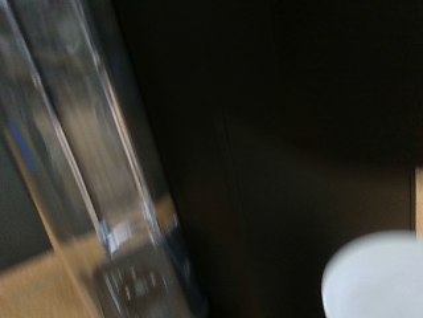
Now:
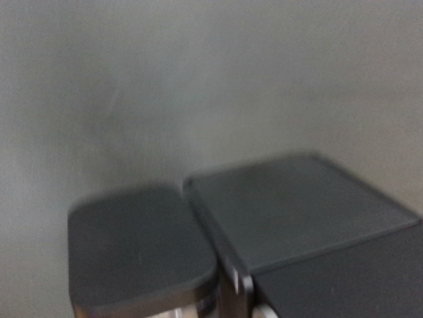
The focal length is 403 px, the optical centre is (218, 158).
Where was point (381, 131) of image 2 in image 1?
out of view
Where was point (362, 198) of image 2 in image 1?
out of view
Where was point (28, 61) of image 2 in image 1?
out of view
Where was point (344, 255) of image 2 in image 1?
out of view
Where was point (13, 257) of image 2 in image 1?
out of view
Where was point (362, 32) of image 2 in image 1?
out of view
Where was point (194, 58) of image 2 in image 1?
out of view
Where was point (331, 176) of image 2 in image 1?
out of view
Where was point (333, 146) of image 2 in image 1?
out of view
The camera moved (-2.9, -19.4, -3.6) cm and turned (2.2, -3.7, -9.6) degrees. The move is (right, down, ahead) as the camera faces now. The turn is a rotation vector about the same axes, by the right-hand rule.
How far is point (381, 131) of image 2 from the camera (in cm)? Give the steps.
Match in image 1: out of view, so can't triangulate
Depth by eye ≈ 45.3 cm
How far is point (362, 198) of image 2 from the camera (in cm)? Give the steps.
Match in image 1: out of view, so can't triangulate
Depth by eye ≈ 26.7 cm
